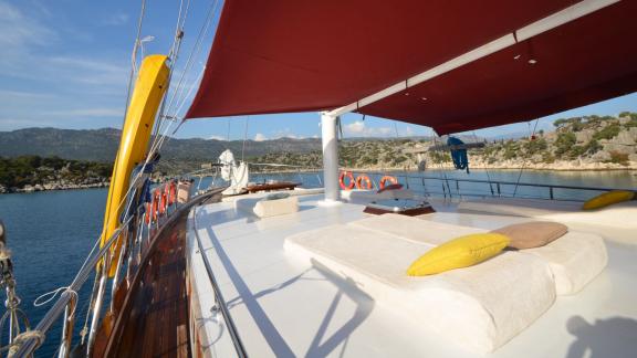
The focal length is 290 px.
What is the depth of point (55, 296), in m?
1.444
